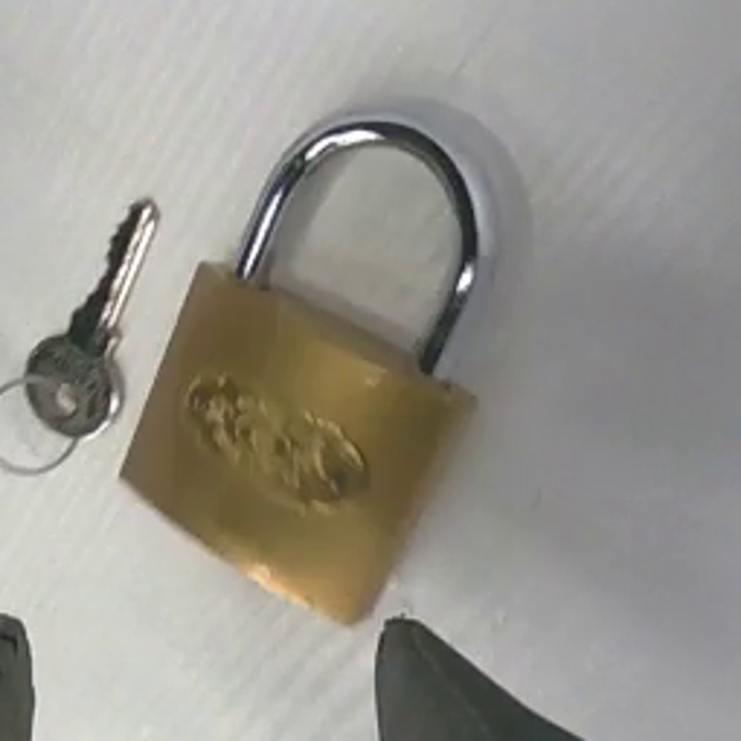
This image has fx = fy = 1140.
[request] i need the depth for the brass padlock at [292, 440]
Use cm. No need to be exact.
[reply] That's 17 cm.
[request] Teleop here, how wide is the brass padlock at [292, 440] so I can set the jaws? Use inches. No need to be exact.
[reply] I'd say 2 in.
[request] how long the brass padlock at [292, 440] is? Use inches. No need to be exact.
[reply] around 3 in
